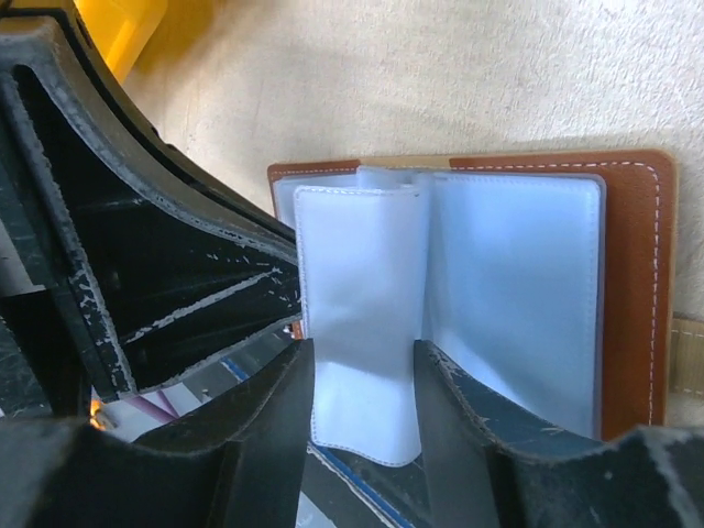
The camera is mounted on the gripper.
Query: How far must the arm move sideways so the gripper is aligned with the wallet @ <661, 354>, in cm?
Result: 7.3 right
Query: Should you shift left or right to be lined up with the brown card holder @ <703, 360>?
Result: right
